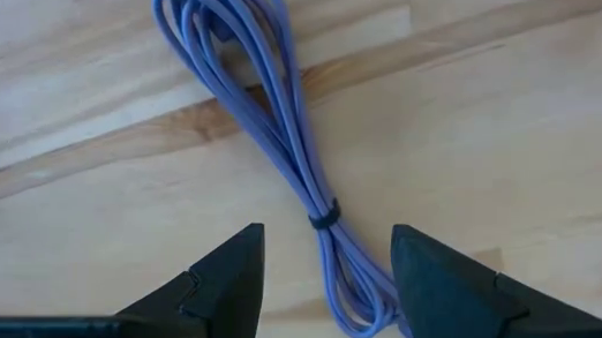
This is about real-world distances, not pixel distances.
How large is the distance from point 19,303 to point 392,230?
192 mm

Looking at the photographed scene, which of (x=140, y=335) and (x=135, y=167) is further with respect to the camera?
(x=135, y=167)

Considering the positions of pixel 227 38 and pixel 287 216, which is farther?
pixel 287 216

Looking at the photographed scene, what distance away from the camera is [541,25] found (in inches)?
4.92

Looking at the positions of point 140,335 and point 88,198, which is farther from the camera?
point 88,198

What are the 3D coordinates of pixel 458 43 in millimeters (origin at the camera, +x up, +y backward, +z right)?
(42, -128, 53)

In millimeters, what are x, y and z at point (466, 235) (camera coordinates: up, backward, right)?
(-28, -157, 69)

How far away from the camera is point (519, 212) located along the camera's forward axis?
15.2 centimetres

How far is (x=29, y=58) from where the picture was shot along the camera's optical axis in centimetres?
13.3

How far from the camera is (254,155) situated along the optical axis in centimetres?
14.6

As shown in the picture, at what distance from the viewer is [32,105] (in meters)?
0.140

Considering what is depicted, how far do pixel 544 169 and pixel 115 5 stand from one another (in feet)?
0.548

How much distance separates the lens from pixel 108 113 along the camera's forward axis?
0.141m

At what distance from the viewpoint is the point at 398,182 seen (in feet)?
0.487

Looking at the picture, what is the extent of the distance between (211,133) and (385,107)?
6.6 cm

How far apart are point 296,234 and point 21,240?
126 millimetres

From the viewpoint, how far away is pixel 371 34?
0.127m

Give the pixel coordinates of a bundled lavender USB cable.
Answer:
(291, 150)
